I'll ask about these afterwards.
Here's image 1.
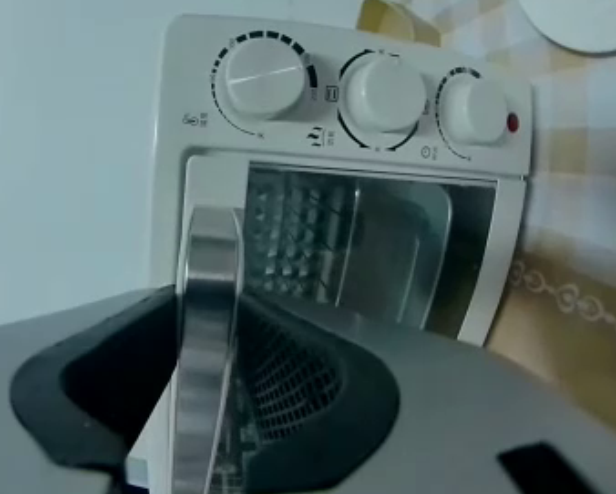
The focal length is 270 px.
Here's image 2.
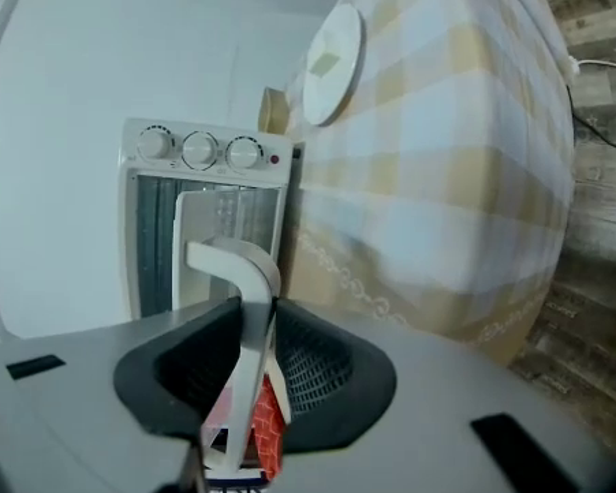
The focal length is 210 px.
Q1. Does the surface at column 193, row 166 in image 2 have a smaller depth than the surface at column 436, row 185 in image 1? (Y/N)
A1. N.

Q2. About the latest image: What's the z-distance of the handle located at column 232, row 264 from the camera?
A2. 0.099 metres.

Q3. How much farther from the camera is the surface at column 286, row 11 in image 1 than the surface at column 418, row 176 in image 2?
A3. 0.281 metres.

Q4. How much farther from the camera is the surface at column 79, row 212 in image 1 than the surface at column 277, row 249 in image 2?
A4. 0.096 metres.

